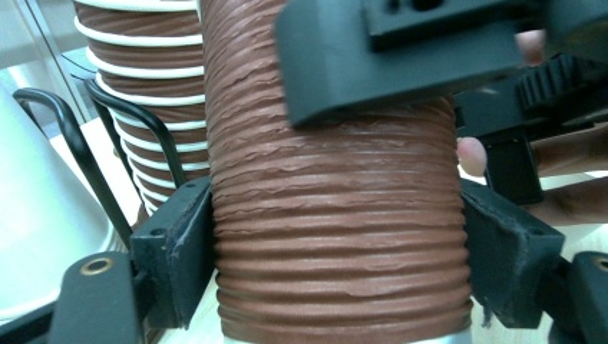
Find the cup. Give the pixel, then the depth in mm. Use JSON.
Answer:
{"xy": [337, 237], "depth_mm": 59}

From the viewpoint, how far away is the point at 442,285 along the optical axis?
0.060 m

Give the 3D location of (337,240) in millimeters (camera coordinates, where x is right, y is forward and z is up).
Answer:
(6, 59, -13)

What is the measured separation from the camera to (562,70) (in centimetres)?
10.1

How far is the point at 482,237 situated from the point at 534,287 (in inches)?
0.55

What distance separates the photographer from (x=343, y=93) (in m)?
0.058

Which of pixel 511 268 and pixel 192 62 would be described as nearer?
pixel 511 268

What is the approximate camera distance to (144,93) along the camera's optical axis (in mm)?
149

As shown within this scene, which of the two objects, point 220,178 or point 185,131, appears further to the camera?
point 185,131

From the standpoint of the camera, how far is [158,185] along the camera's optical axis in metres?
0.188

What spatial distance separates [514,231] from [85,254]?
0.179m

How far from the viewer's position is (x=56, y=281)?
14.5 cm

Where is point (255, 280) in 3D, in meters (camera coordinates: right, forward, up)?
(-0.010, 0.064, -0.022)

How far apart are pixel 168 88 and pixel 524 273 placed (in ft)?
0.496

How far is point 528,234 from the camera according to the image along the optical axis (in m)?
0.064

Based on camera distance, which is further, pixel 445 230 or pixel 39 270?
pixel 39 270

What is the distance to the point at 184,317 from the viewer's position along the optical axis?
7.1 cm

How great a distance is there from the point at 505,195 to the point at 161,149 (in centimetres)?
16.5
